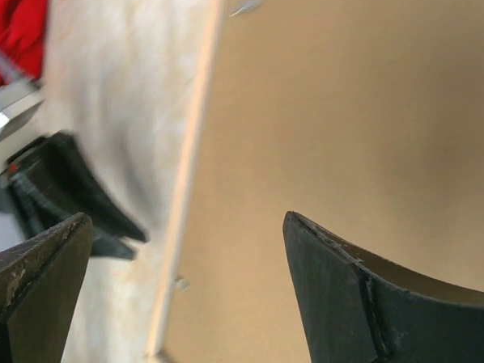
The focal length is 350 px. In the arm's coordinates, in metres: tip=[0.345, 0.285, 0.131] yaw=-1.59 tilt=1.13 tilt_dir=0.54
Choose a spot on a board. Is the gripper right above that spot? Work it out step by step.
Board: pixel (380, 120)
Spot straight below the gripper: (321, 204)
Offset right in the picture ≈ 0.037 m
Offset up in the picture ≈ 0.050 m
Picture right, in the arm's axes = (cos(yaw), sin(yaw)) = (cos(-1.59), sin(-1.59)) = (-0.019, -1.000)
Picture up, in the arm's axes = (-sin(yaw), cos(yaw)) = (1.000, -0.019)
Move = offset right * picture right + offset up * picture up = 0.037 * (-0.019, -1.000) + 0.050 * (1.000, -0.019) = (0.049, -0.038) m
Target = tip + move = (0.345, 0.285) + (0.049, -0.038) = (0.394, 0.247) m
Distance to move = sqrt(0.049^2 + (-0.038)^2) = 0.062 m
Lined up (within 0.02 m)? 0.062 >= 0.02, so no
